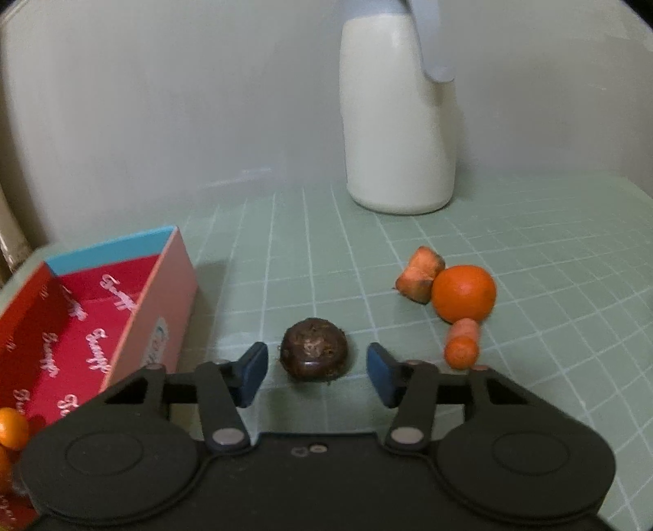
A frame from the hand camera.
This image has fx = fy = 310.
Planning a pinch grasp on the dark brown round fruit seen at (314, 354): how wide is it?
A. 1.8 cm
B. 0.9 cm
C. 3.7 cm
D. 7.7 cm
C
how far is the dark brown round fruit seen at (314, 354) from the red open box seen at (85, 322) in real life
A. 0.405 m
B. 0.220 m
B
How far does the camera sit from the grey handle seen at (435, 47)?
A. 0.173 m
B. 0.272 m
A
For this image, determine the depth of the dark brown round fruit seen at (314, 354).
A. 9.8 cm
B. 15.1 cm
B
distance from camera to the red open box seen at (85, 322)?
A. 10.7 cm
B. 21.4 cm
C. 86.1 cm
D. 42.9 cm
B
